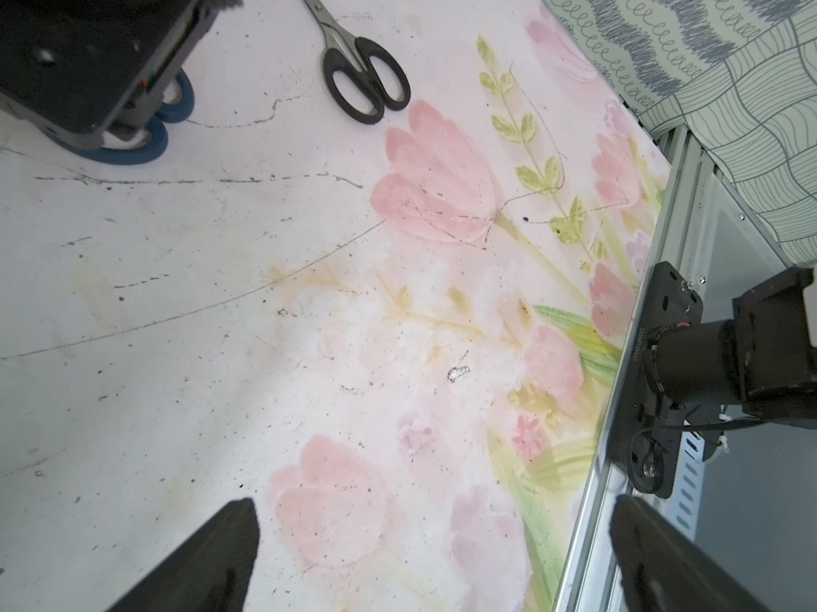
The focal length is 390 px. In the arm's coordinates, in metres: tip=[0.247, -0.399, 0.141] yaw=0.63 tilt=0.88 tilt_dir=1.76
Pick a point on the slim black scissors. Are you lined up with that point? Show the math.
Slim black scissors: pixel (362, 49)
Where the gripper would land if it went straight down: (327, 475)
Offset right in the image: about -0.001 m
Offset up in the image: about 0.248 m
Image right, in the arm's axes = (cos(yaw), sin(yaw)) = (cos(0.63), sin(0.63)) = (0.808, 0.589)
Image up, in the arm's axes = (-sin(yaw), cos(yaw)) = (-0.589, 0.808)
Move = offset right * image right + offset up * image up = -0.001 * (0.808, 0.589) + 0.248 * (-0.589, 0.808) = (-0.147, 0.200) m
New position = tip + move = (0.247, -0.399) + (-0.147, 0.200) = (0.100, -0.199) m
Distance to move = sqrt((-0.147)^2 + 0.200^2) = 0.248 m
Lined up (within 0.02 m)? 0.248 >= 0.02, so no
